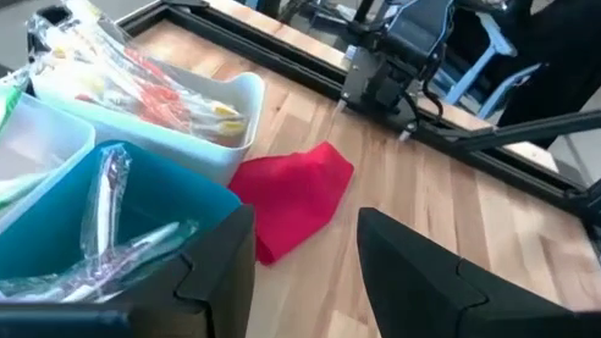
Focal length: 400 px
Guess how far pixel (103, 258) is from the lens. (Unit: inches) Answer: around 10.0 in
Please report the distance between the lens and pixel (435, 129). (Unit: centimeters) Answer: around 62.4 cm
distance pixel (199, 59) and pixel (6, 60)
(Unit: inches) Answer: around 61.5 in
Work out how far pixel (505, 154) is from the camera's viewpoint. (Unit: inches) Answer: around 25.9 in
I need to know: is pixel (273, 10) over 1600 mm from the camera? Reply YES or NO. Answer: YES
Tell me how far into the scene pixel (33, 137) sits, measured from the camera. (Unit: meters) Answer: around 0.328 m
